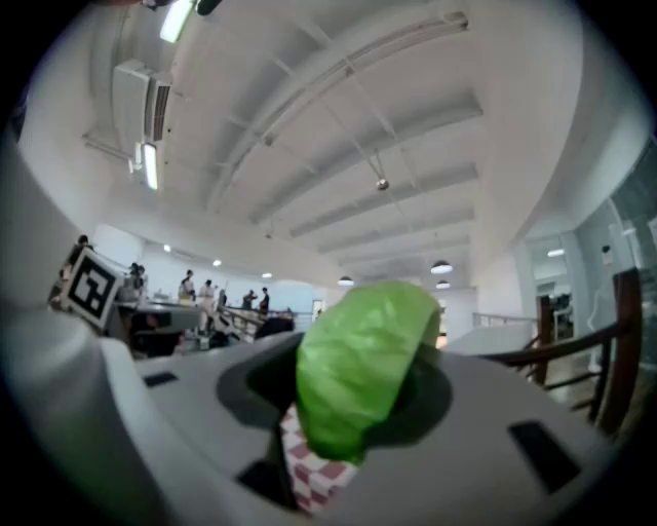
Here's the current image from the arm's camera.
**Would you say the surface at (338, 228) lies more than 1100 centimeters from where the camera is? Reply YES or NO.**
NO

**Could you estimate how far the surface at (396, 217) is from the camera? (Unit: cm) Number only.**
427.0

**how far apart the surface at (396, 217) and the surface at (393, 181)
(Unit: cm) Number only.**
139.8

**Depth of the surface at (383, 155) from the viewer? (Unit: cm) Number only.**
226.3

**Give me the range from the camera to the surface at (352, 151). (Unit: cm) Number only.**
242.1

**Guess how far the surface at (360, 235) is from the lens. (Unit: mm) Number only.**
5577

